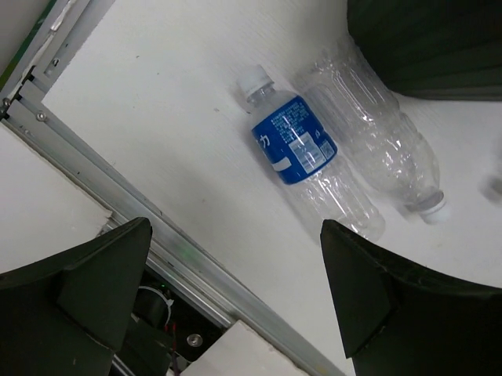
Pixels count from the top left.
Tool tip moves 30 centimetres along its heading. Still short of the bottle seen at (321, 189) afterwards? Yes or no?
no
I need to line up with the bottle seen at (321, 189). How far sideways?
right: 8.1 centimetres
